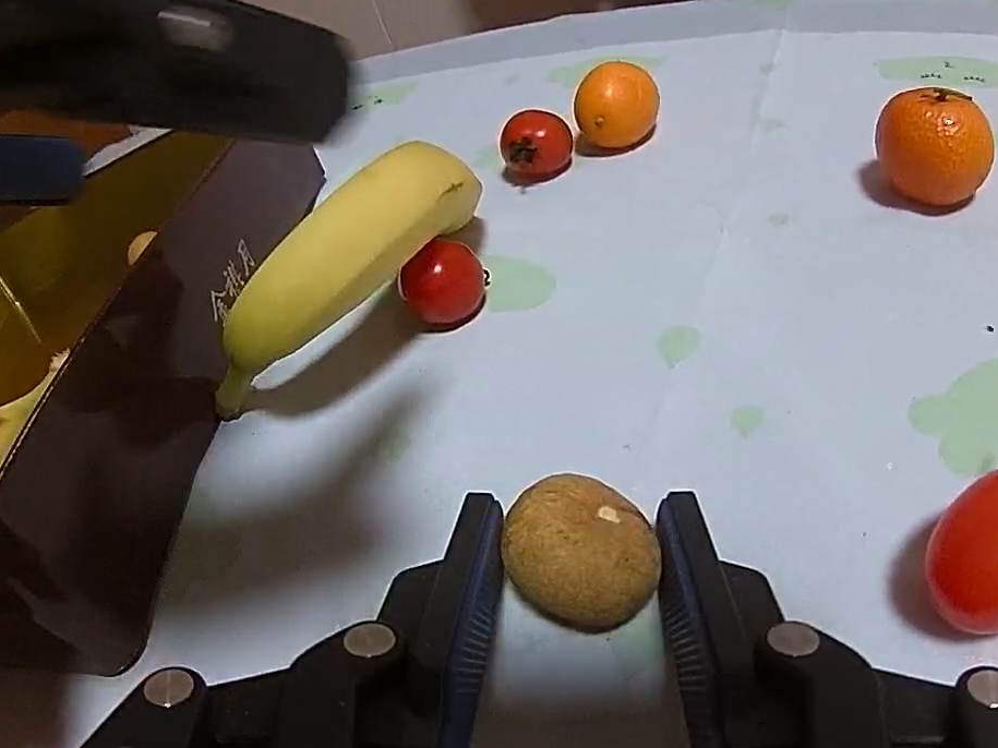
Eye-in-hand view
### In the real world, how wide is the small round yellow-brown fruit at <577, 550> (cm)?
roughly 3.0 centimetres

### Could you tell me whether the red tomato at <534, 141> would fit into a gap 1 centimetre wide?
no

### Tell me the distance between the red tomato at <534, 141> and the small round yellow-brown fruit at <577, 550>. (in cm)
roughly 18.3 centimetres

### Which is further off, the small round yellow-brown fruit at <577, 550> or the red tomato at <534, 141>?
the red tomato

